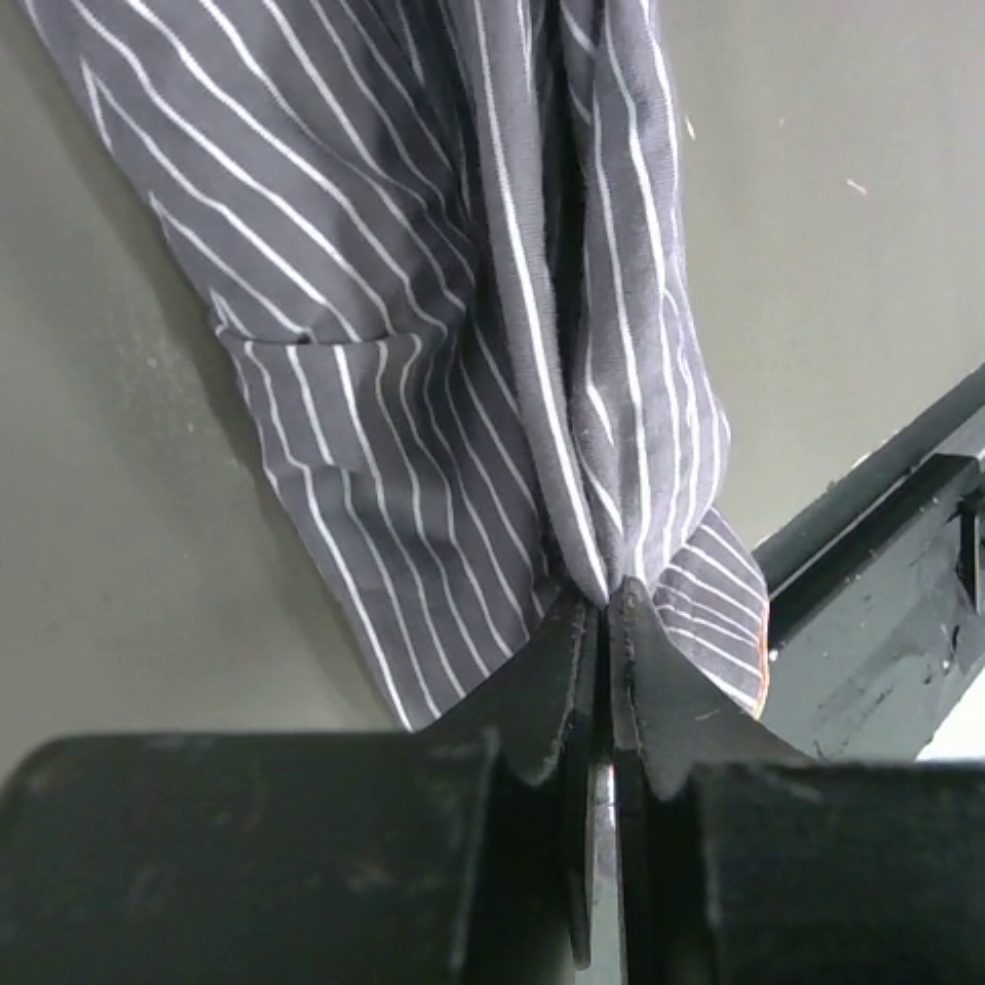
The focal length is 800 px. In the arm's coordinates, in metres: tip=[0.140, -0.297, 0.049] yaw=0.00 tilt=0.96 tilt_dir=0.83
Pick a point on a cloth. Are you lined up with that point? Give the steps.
Cloth: pixel (413, 204)
Going straight down, the gripper lands at: (535, 571)
Offset right in the picture ≈ -0.018 m
Offset up in the picture ≈ 0.071 m
Picture right, in the arm's axes = (cos(yaw), sin(yaw)) = (cos(0.00), sin(0.00)) = (1.000, 0.000)
Picture up, in the arm's axes = (-sin(yaw), cos(yaw)) = (0.000, 1.000)
Move = offset right × picture right + offset up × picture up = -0.018 × (1.000, 0.000) + 0.071 × (0.000, 1.000) = (-0.018, 0.071) m
Goal = tip + move = (0.140, -0.297) + (-0.018, 0.071) = (0.122, -0.226) m
Length of the move = √((-0.018)² + 0.071²) = 0.073 m
Lined up (within 0.02 m)? 0.073 ≥ 0.02, so no
